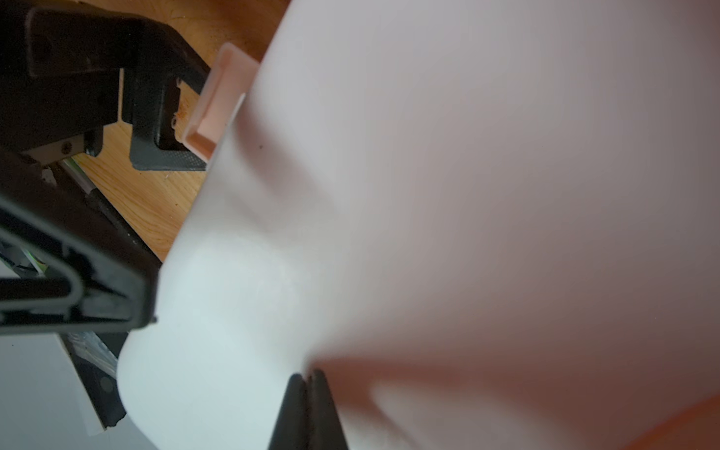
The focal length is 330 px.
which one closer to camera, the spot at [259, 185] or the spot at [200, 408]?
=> the spot at [259, 185]
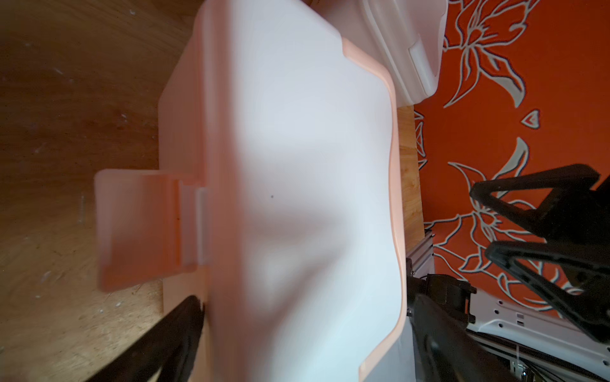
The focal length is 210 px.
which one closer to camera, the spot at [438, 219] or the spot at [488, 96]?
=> the spot at [488, 96]
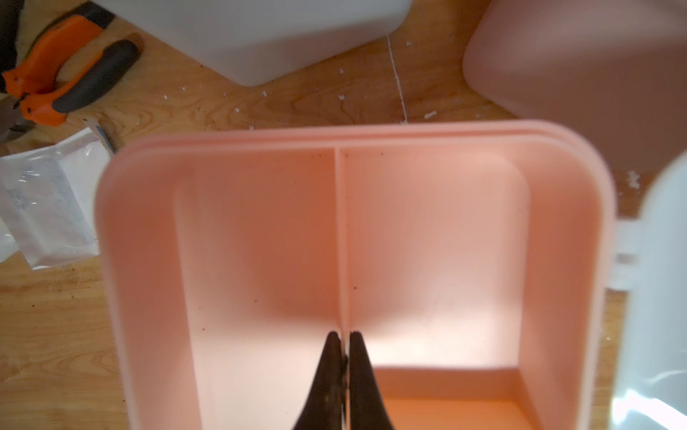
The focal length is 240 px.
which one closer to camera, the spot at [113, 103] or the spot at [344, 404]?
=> the spot at [344, 404]
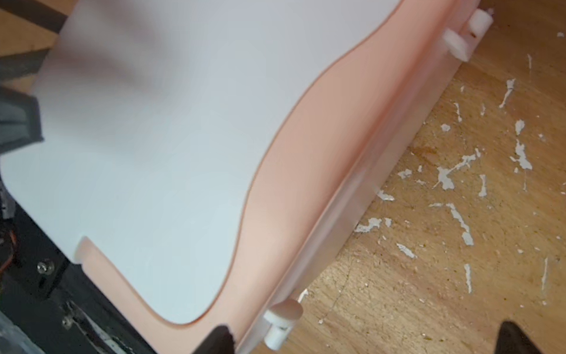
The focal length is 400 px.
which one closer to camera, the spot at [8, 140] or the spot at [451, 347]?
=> the spot at [8, 140]
